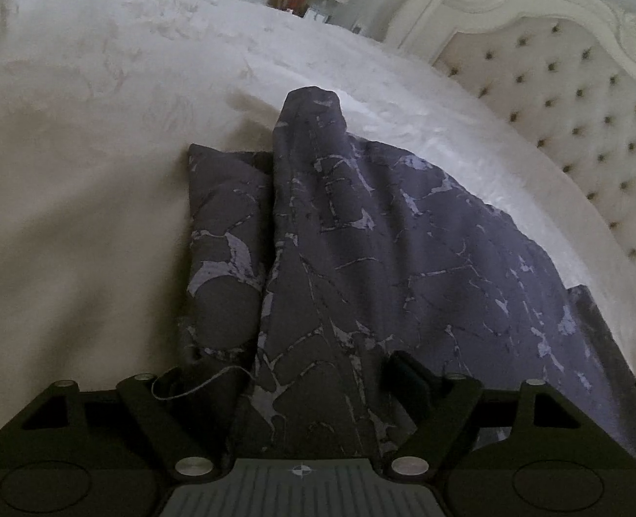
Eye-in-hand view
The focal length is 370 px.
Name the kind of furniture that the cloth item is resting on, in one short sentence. The cloth item is resting on a bed.
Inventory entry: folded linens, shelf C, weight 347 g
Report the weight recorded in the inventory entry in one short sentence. The recorded weight is 347 g.
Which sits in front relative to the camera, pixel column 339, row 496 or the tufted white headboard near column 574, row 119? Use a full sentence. Measured from the camera, the closer of pixel column 339, row 496 and the tufted white headboard near column 574, row 119 is pixel column 339, row 496.
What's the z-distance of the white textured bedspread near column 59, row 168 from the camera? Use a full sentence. From the lens, the white textured bedspread near column 59, row 168 is about 5.7 inches away.
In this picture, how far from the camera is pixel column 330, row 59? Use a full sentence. In camera coordinates, pixel column 330, row 59 has a depth of 24.6 inches.
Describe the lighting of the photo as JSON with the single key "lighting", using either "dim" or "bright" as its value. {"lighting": "dim"}
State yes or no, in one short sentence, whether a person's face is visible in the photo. No, there is no person's face visible in the photo.
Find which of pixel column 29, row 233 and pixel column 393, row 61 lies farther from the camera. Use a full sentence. Between pixel column 29, row 233 and pixel column 393, row 61, the one lying at greater depth is pixel column 393, row 61.
